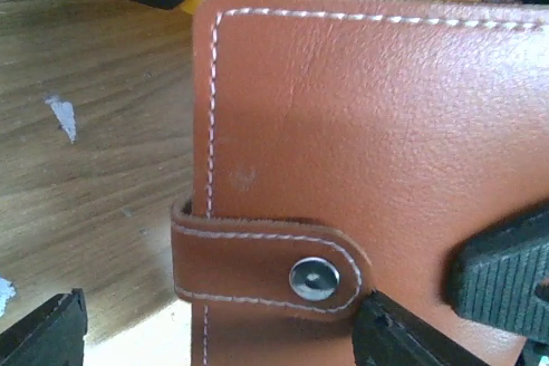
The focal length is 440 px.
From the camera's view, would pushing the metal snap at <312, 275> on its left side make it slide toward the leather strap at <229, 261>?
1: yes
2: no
2: no
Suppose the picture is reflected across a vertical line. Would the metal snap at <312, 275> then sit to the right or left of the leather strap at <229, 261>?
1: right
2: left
2: left
